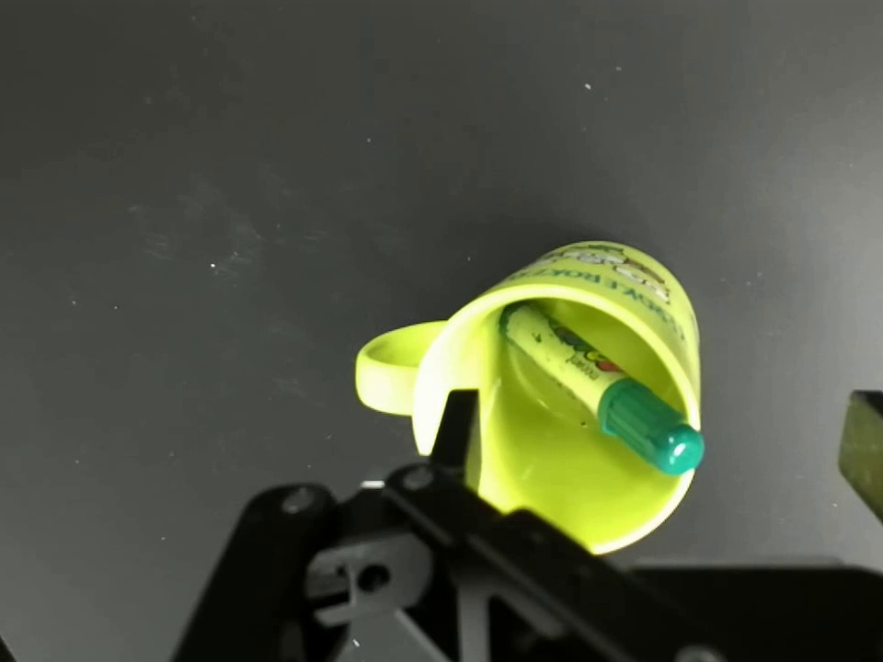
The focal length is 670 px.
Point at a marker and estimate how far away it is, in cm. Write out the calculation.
Position in the image: (640, 419)
Opposite edges: (587, 405), (616, 366)
Span in the image = sqrt((616 - 587)**2 + (405 - 366)**2) = 49 px
Actual span ~ 1.5 cm
Depth = focal length * actual span / span in the image = 670 * 1.5 / 49 = 20.5 cm
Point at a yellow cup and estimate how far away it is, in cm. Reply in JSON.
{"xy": [558, 470], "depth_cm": 25.3}
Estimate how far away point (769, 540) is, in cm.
29.7
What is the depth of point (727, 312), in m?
0.274
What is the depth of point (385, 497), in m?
0.112
